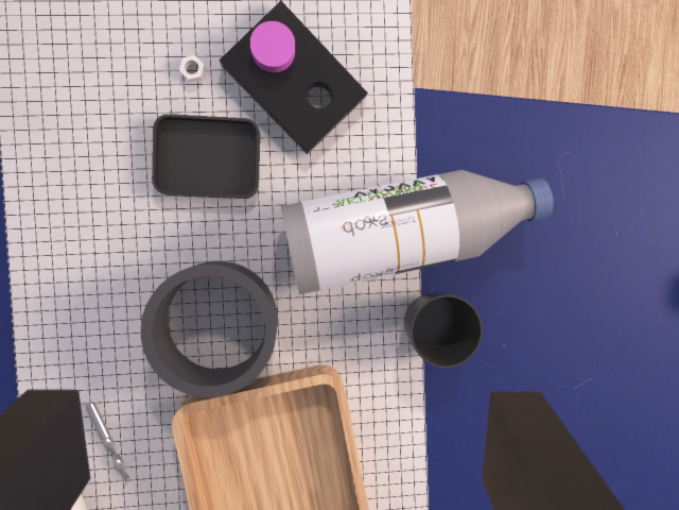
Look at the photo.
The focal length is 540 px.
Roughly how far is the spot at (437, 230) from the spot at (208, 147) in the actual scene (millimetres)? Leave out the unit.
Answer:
183
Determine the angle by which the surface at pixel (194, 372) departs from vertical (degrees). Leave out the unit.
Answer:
0
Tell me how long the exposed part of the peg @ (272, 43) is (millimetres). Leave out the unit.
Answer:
14
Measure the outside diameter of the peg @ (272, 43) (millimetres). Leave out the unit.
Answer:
32
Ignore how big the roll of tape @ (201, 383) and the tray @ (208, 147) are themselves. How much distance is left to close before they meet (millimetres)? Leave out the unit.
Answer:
48
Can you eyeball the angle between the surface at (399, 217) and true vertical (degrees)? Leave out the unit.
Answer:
76
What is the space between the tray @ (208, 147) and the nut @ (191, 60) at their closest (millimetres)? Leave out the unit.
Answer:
27
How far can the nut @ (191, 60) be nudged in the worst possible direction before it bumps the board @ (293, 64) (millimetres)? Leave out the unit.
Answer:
12
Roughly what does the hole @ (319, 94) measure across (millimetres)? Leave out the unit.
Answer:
20
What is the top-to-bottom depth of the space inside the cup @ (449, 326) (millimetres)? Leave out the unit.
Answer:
39
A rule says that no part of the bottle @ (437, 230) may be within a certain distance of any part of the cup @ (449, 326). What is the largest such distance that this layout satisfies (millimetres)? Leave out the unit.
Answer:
21
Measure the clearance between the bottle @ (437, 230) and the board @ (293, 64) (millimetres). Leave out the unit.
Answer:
38
